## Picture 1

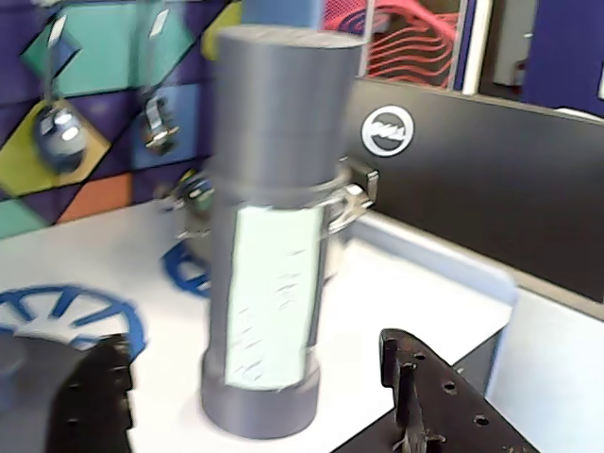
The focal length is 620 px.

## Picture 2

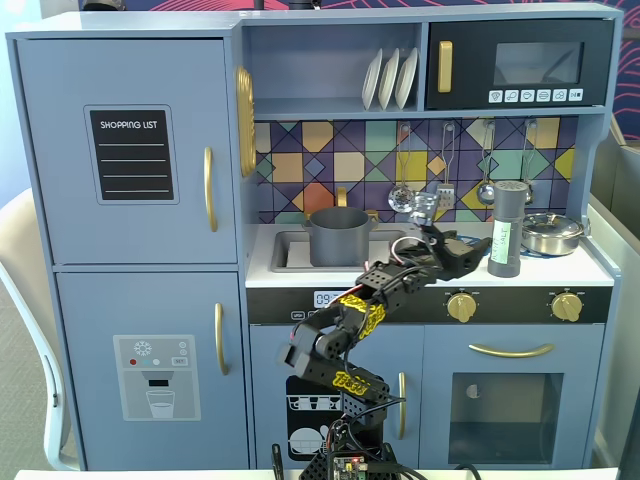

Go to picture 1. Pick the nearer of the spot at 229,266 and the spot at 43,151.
Between the spot at 229,266 and the spot at 43,151, the one closer to the camera is the spot at 229,266.

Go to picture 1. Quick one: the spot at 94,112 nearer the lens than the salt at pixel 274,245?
No.

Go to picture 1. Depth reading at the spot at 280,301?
From the lens, the spot at 280,301 is about 19.7 centimetres away.

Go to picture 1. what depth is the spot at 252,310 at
Relative to the camera, the spot at 252,310 sits at a depth of 19.8 centimetres.

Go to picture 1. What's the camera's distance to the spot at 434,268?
The photo places the spot at 434,268 at a depth of 35.2 centimetres.

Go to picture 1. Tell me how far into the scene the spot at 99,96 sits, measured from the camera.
The spot at 99,96 has a depth from the camera of 35.7 centimetres.

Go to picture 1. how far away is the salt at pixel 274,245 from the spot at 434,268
Measured point to point, the spot at 434,268 and the salt at pixel 274,245 are 18.3 centimetres apart.

